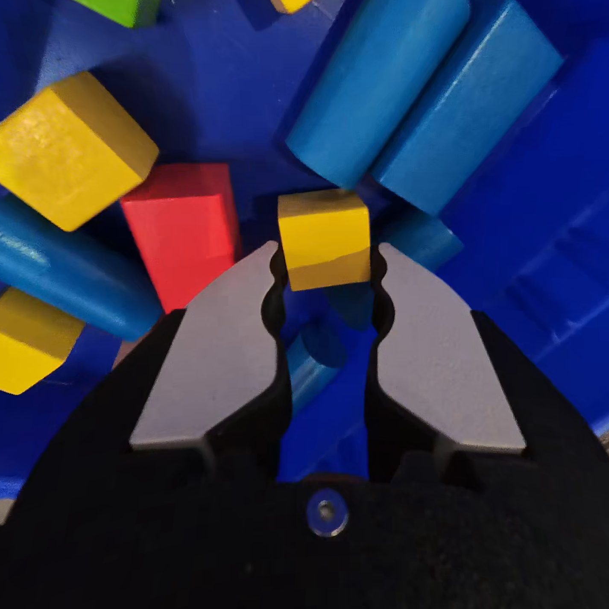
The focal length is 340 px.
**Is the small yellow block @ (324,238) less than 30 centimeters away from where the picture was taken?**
yes

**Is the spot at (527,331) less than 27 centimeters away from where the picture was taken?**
yes

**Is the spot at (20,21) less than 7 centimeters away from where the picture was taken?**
no

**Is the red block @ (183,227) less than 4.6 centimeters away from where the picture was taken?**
no

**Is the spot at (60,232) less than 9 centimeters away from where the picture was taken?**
no

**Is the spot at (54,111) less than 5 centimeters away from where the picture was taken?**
no

